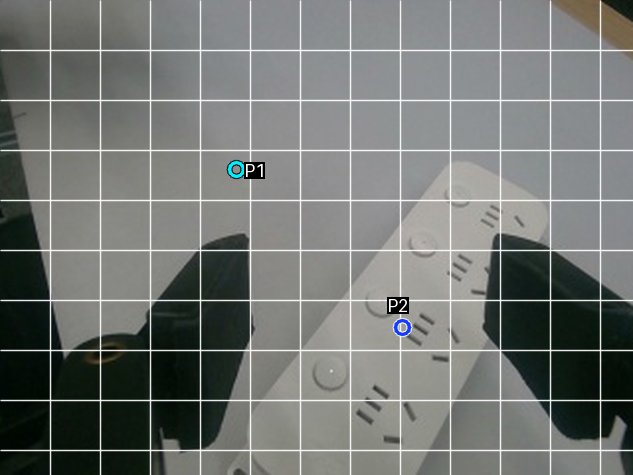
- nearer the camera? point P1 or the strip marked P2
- The strip marked P2.
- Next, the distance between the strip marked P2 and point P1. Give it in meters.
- 0.158 metres.
